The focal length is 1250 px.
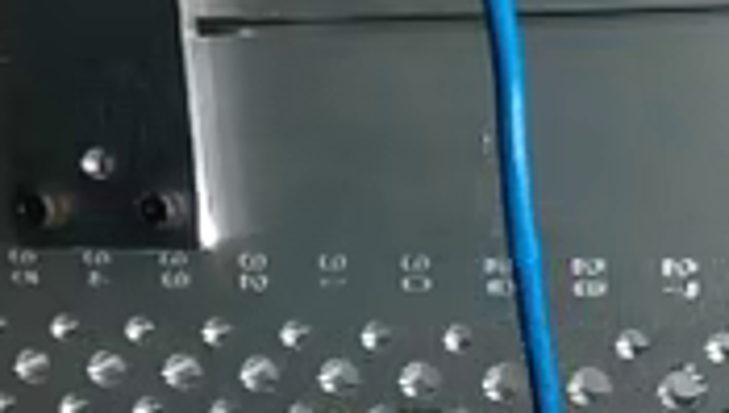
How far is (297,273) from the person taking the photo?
0.968ft

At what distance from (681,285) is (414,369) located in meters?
0.066

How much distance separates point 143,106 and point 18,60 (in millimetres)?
33

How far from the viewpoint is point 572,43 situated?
0.265 metres

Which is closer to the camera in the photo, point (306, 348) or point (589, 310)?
point (589, 310)

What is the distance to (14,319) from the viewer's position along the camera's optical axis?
325 millimetres

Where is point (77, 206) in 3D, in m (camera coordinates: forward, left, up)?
(0.308, 0.066, -0.001)

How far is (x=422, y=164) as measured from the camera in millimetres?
280

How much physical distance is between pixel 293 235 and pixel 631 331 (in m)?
0.081

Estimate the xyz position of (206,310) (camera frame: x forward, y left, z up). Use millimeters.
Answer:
(305, 37, -25)

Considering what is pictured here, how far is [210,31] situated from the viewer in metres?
0.297

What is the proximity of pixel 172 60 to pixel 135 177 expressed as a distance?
28 millimetres

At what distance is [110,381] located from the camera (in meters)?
0.318

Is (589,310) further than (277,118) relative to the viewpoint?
No

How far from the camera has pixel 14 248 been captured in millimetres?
321

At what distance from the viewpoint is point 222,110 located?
29.7cm

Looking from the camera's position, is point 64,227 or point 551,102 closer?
point 551,102
